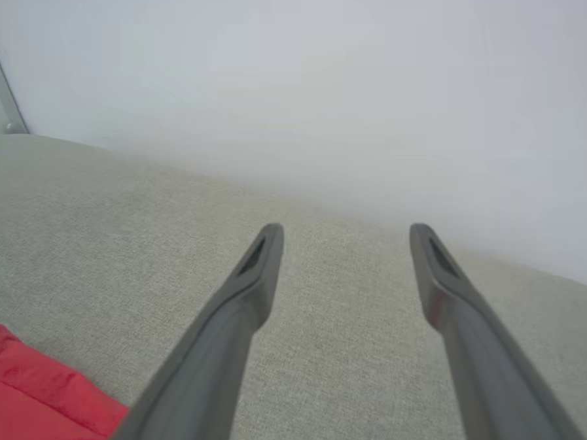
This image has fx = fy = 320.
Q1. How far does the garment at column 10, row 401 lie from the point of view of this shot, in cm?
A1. I'd say 23.1 centimeters.

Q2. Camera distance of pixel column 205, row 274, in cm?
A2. It's 34.8 centimeters away.

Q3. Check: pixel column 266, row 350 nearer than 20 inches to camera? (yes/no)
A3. Yes

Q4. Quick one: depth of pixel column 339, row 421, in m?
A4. 0.236 meters, roughly.

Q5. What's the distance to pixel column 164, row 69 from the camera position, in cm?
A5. Depth: 66.0 centimeters.

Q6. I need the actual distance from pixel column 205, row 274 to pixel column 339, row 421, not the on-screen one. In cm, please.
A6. My estimate is 19.2 centimeters.

